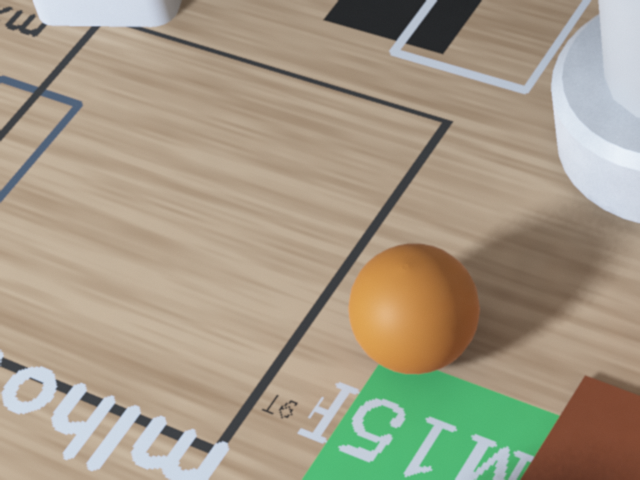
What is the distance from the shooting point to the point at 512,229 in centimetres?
67.0

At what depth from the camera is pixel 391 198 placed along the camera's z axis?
27.11 inches

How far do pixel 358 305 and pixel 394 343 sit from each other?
1.8cm

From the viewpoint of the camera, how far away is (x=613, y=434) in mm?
603

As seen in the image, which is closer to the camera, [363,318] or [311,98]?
[363,318]

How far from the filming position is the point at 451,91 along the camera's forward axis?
719mm

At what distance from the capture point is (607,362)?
626 millimetres

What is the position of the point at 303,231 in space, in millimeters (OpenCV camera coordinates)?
(-6, -3, 685)

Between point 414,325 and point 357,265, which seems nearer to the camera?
point 414,325

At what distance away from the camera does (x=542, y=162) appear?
2.257 feet

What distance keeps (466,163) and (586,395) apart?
0.12 metres

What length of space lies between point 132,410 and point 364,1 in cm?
20.7

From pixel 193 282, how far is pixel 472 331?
0.369 feet

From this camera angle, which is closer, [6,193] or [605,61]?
[605,61]

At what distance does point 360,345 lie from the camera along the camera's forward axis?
0.63 metres

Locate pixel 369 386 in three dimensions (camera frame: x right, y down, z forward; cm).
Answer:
(1.6, 4.9, 63.5)

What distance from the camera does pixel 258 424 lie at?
0.63m
